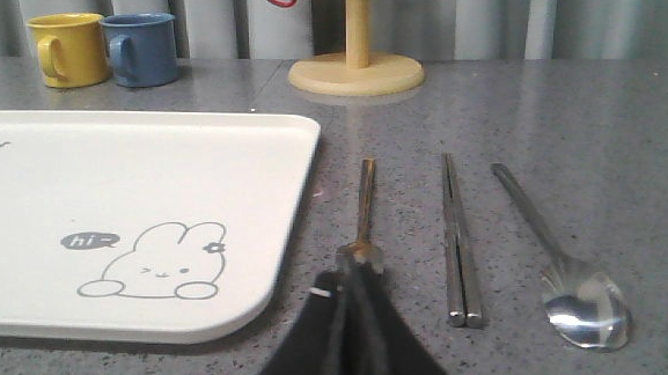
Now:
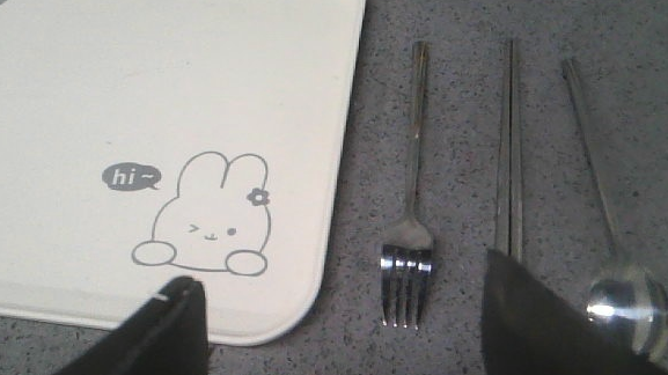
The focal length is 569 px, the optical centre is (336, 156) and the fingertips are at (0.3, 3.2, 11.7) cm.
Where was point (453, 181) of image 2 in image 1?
[403, 234]
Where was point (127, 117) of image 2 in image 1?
[94, 205]
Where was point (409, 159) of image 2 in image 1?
[361, 220]
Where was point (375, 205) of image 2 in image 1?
[329, 251]
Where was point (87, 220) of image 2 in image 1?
[38, 269]
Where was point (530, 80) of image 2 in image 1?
[465, 176]
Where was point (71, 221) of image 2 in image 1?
[22, 270]
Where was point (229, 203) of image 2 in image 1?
[185, 252]
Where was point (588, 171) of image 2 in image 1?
[527, 224]
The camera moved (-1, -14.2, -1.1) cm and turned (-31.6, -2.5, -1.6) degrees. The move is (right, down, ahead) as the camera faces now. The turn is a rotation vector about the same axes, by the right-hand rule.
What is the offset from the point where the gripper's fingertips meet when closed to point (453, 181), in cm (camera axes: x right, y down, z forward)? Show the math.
Same point in image 1: (403, 234)
Lens distortion: small
With the camera's turn undone = (403, 234) rotated by (31.6, 2.5, 1.6) degrees = (438, -93)
Disparity in y = -93 - 181 = -274 px
Pixels from centre = -93 - 156 = -249 px
Depth = (focal length * move down - pixels from centre * move ahead) / disparity = (569 * (-14.2) - (-249) * (-1.1)) / (-274) = (-8079.8 - 273.9) / (-274) = -8353.7 / (-274) = 30.5 cm
Right of the camera = (x - centre x) * depth / focal length = (453 - 336) * 30.5 / 569 = 6.3 cm
Down from the camera = (y - centre y) * depth / focal length = (181 - 156) * 30.5 / 569 = 1.3 cm
Offset = (right, down, depth) - fingertips = (6.3, 1.3, 30.5) - (0.3, 3.2, 11.7) = (6.0, -1.9, 18.8) cm
Would the fingertips close on that exact spot? no
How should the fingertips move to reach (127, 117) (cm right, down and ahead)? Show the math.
Same point in image 1: (94, 205)
Lens distortion: small
With the camera's turn undone = (94, 205) rotated by (31.6, 2.5, 1.6) degrees = (100, -135)
Disparity in y = -135 - 117 = -252 px
Pixels from centre = -135 - 156 = -291 px
Depth = (focal length * move down - pixels from centre * move ahead) / disparity = (569 * (-14.2) - (-291) * (-1.1)) / (-252) = (-8079.8 - 320.1) / (-252) = -8399.9 / (-252) = 33.3 cm
Right of the camera = (x - centre x) * depth / focal length = (127 - 336) * 33.3 / 569 = -12.2 cm
Down from the camera = (y - centre y) * depth / focal length = (117 - 156) * 33.3 / 569 = -2.3 cm
Offset = (right, down, depth) - fingertips = (-12.2, -2.3, 33.3) - (0.3, 3.2, 11.7) = (-12.5, -5.5, 21.6) cm
Would the fingertips close on that exact spot? no
